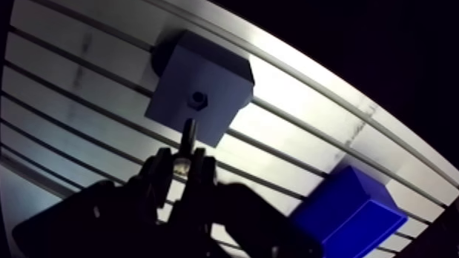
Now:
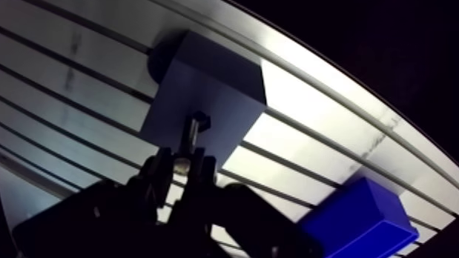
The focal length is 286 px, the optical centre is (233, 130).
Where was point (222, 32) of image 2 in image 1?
[215, 32]
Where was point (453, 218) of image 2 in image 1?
[442, 209]
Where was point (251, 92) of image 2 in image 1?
[241, 74]
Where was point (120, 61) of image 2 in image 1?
[126, 59]
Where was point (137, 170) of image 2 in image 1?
[138, 168]
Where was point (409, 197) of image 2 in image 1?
[396, 187]
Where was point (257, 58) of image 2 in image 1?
[245, 54]
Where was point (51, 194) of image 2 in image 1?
[52, 194]
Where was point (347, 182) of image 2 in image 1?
[334, 171]
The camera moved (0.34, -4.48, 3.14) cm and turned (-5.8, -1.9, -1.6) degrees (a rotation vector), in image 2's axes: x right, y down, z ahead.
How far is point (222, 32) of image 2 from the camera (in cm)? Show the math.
Same point in image 1: (215, 32)
Lens distortion: too large to triangulate
Estimated depth ≈ 24.5 cm
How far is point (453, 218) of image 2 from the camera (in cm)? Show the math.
Same point in image 1: (442, 209)
Lens distortion: too large to triangulate
Estimated depth ≈ 41.5 cm
